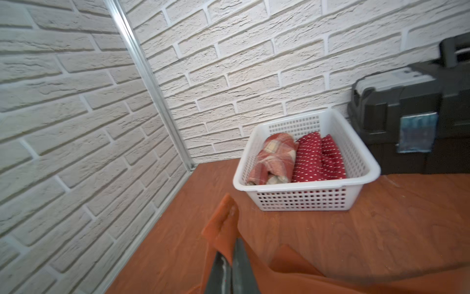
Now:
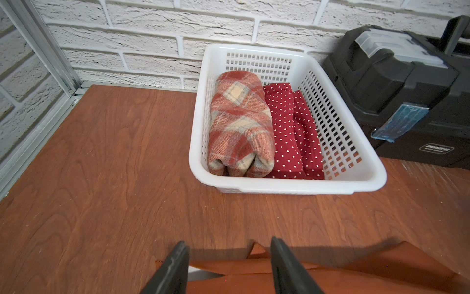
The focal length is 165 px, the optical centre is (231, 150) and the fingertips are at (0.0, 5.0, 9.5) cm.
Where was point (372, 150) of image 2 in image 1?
[369, 154]
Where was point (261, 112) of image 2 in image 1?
[285, 153]
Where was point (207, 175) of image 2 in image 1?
[241, 186]
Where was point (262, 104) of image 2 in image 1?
[289, 149]
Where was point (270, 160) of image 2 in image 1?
[281, 175]
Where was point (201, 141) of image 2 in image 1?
[242, 173]
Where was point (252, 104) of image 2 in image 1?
[282, 151]
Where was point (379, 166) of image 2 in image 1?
[373, 164]
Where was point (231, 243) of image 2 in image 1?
[267, 244]
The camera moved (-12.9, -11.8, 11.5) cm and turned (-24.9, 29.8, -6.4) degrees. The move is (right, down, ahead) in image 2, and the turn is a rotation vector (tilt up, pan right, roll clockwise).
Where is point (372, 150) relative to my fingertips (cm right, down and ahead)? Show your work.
Match in image 1: (369, 154)
Lens distortion: small
With the camera's turn undone = (369, 154) rotated by (24.9, -29.8, 6.4) degrees = (267, 94)
Shift in x = 267 - 372 = -105 px
Pixels from centre = 267 - 231 = 36 px
Depth = (focal length * move right - pixels from centre * move ahead) / shift = (165 * (-12.9) - 36 * 11.5) / (-105) = (-2128.5 - 414) / (-105) = -2542.5 / (-105) = 24.2 cm
Right of the camera = (x - centre x) * depth / focal length = (372 - 231) * 24.2 / 165 = 20.7 cm
Down from the camera = (y - centre y) * depth / focal length = (150 - 150) * 24.2 / 165 = 0.0 cm
From the fingertips = (right, down, depth) - fingertips = (20.7, 0.0, 24.2) - (0.0, 5.0, 9.5) = (20.7, -5.0, 14.7) cm
Is that point where the fingertips would close? no
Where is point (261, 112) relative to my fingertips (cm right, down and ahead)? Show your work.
Match in image 1: (285, 153)
Lens distortion: small
With the camera's turn undone = (285, 153) rotated by (24.9, -29.8, 6.4) degrees = (200, 78)
Shift in x = 200 - 261 = -61 px
Pixels from centre = 200 - 231 = -31 px
Depth = (focal length * move right - pixels from centre * move ahead) / shift = (165 * (-12.9) - (-31) * 11.5) / (-61) = (-2128.5 - (-356.5)) / (-61) = -1772 / (-61) = 29.0 cm
Right of the camera ~ 5.2 cm
Down from the camera ~ -6.3 cm
From the fingertips = (right, down, depth) - fingertips = (5.2, -6.3, 29.0) - (0.0, 5.0, 9.5) = (5.2, -11.3, 19.5) cm
Is that point where the fingertips would close? no
